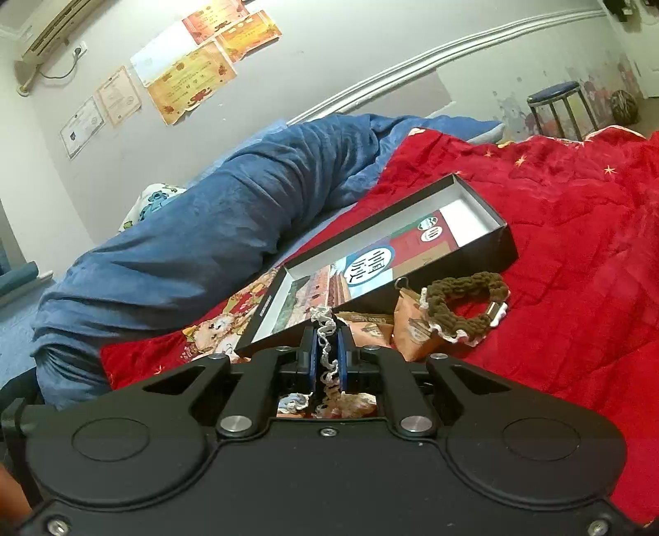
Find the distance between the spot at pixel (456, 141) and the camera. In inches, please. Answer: about 24.5 inches
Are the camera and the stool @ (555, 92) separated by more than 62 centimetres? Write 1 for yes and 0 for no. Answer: 1
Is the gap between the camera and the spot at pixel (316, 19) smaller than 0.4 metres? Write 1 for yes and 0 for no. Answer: 0
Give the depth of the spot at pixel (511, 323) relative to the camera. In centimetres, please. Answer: about 19.6 centimetres
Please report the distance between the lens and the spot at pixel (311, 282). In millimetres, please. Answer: about 482 millimetres
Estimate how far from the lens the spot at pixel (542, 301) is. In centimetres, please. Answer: about 19.1 centimetres
